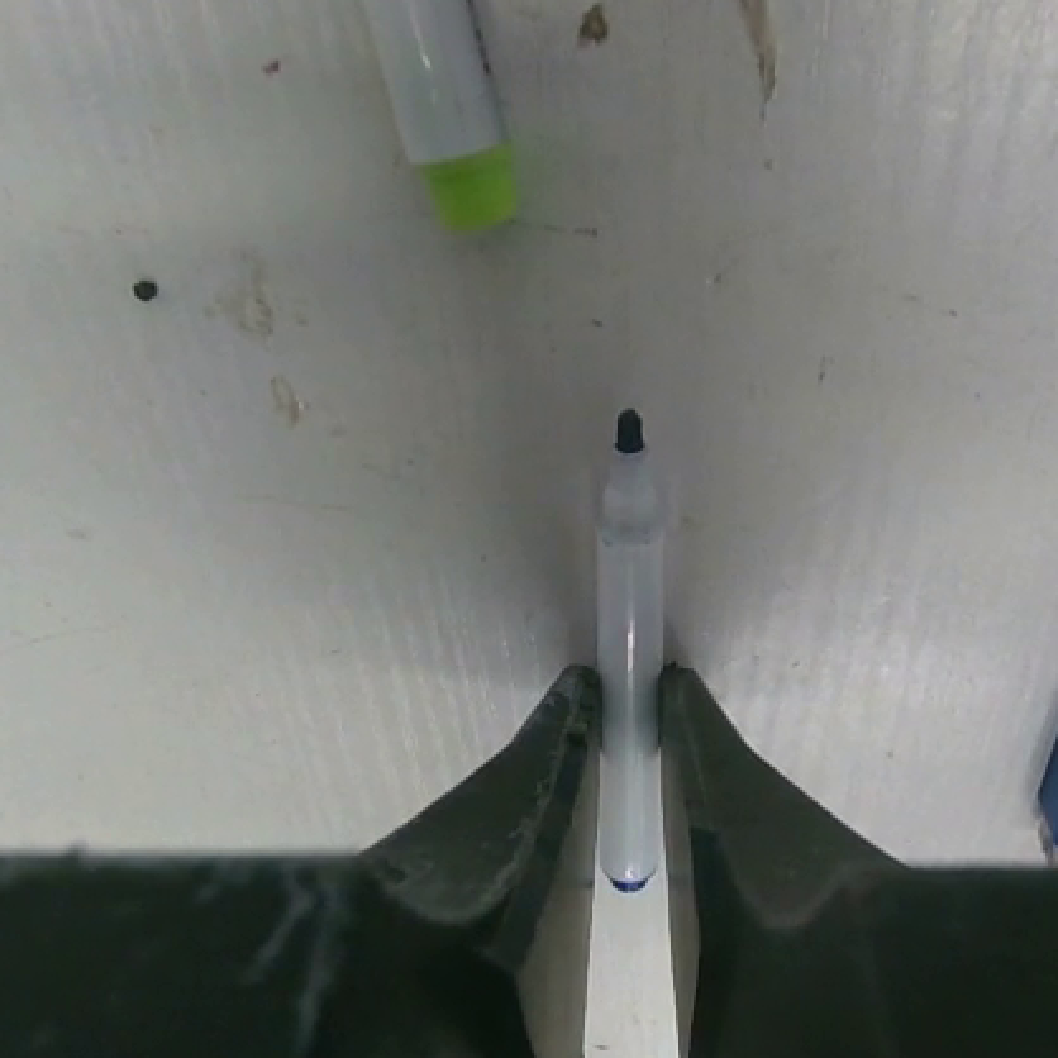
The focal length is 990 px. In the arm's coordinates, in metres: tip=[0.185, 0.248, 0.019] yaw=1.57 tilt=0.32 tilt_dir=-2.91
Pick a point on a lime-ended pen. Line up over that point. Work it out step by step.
Lime-ended pen: pixel (416, 1)
Where the gripper would land: (632, 687)
Error right in the image ≈ -0.019 m
Error up in the image ≈ 0.091 m
Image right, in the arm's axes = (cos(yaw), sin(yaw)) = (cos(1.57), sin(1.57)) = (0.001, 1.000)
Image up, in the arm's axes = (-sin(yaw), cos(yaw)) = (-1.000, 0.001)
Move = error right × image right + error up × image up = -0.019 × (0.001, 1.000) + 0.091 × (-1.000, 0.001) = (-0.091, -0.019) m
Target = tip + move = (0.185, 0.248) + (-0.091, -0.019) = (0.094, 0.229) m
Length of the move = √((-0.091)² + (-0.019)²) = 0.093 m
Lined up before the move (within 0.02 m)? 0.093 ≥ 0.02, so no
